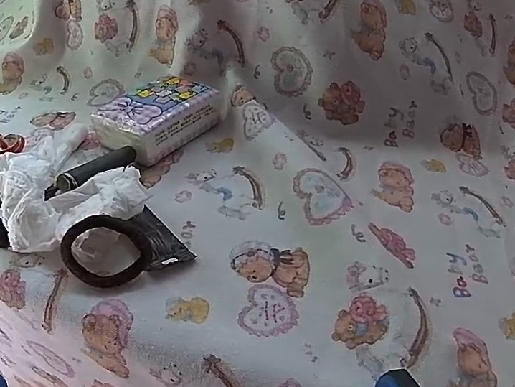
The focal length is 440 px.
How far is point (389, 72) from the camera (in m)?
0.262
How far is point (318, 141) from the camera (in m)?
0.283
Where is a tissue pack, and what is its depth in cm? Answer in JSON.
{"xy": [163, 113], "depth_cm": 25.8}
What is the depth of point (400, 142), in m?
0.281
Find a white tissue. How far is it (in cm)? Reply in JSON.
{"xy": [35, 220], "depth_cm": 21.0}
